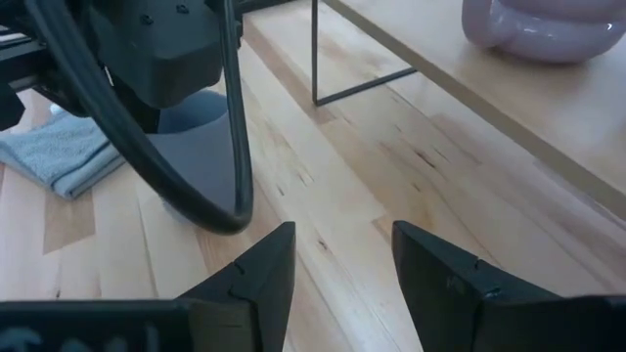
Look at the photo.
(1) The grey-blue cloth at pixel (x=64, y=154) is on the left or the right of the end effector? Answer in JSON.
Solution: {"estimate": "left"}
(2) The gripper must shift which way to line up with the ribbed lavender mug, left or right? Answer in JSON.
Solution: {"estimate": "right"}
(3) How far ahead of your fingertips is the ribbed lavender mug, counting only the way the gripper faces? I need it in cm. Answer in JSON.
Solution: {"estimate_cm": 11.4}
(4) The grey-blue cloth: still ahead of the fingertips after they advance 50cm in the direction they face? Answer in JSON.
Solution: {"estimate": false}
